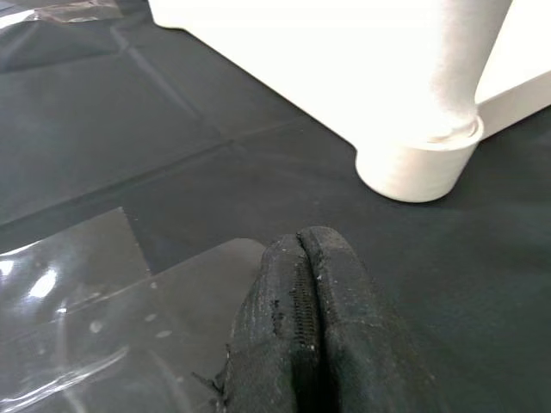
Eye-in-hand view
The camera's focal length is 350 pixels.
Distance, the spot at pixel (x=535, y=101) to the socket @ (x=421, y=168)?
12.4 centimetres
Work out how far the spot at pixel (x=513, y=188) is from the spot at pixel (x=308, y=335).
17.7 centimetres
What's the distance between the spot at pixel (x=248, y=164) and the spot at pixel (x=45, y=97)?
18.6 centimetres
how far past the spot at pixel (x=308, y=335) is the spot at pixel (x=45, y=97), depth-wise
20.7 centimetres
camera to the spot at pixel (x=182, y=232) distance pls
16.9 centimetres
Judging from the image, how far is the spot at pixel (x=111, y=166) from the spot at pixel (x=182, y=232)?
7.4 centimetres
